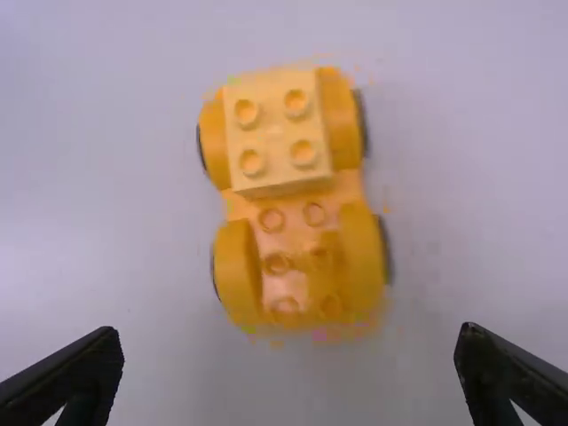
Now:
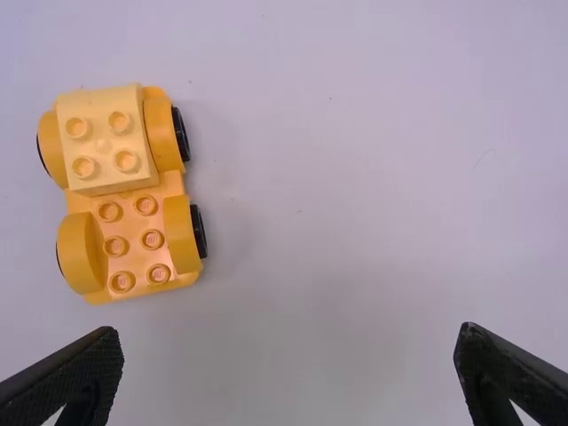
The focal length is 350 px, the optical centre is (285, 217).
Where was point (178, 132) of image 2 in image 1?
[359, 120]
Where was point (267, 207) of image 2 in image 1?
[466, 221]
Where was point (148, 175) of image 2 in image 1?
[327, 172]
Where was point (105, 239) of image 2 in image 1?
[265, 254]
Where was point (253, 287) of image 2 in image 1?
[444, 332]
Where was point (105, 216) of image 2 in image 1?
[266, 226]
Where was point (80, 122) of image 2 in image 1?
[250, 105]
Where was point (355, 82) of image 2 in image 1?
out of view
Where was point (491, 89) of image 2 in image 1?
out of view
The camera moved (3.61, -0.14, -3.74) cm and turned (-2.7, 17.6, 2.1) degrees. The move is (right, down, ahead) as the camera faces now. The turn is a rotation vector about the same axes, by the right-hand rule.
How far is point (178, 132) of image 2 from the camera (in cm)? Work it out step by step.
Match in image 1: (359, 120)
Lens distortion: small
Corrected for the turn = (359, 120) rotated by (2.7, -17.6, -2.1) degrees = (247, 103)
Parallax in x = 247 - 178 = 69 px
Pixels from centre = 247 - 285 = -38 px
Depth = (focal length × move right - pixels from centre × move ahead) / parallax = (350 × 3.61 - (-38) × (-3.74)) / 69 = (1263.5 - 142.12) / 69 = 1121.38 / 69 = 16.3 cm
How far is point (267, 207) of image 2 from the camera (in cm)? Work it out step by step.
Match in image 1: (466, 221)
Lens distortion: small
Corrected for the turn = (466, 221) rotated by (2.7, -17.6, -2.1) degrees = (345, 201)
Parallax in x = 345 - 267 = 78 px
Pixels from centre = 345 - 285 = 60 px
Depth = (focal length × move right - pixels from centre × move ahead) / parallax = (350 × 3.61 - 60 × (-3.74)) / 78 = (1263.5 - (-224.4)) / 78 = 1487.9 / 78 = 19.1 cm
